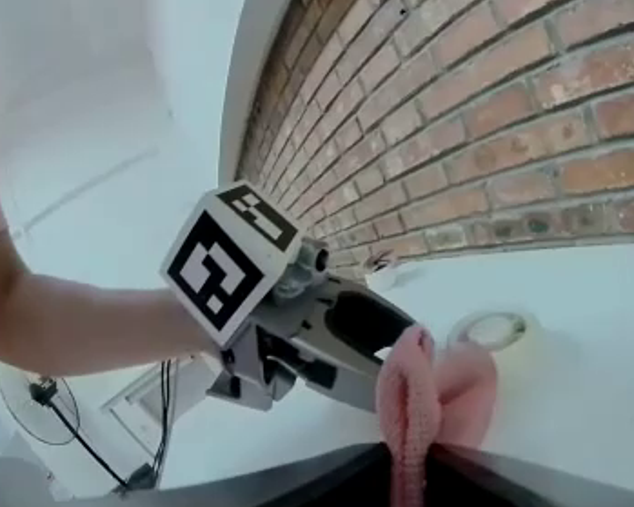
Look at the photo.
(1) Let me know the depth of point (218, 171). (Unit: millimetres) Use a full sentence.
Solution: The depth of point (218, 171) is 1459 mm.
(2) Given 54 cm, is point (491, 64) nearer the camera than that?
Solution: yes
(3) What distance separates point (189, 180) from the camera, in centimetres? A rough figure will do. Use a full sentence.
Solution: The range from the camera to point (189, 180) is 224 cm.
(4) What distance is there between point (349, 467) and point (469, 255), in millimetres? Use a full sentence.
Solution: Taking depth into account, point (349, 467) and point (469, 255) are 478 mm apart.
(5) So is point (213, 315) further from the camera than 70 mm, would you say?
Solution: yes
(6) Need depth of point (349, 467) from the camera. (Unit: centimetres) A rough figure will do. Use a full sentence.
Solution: The range from the camera to point (349, 467) is 7 cm.
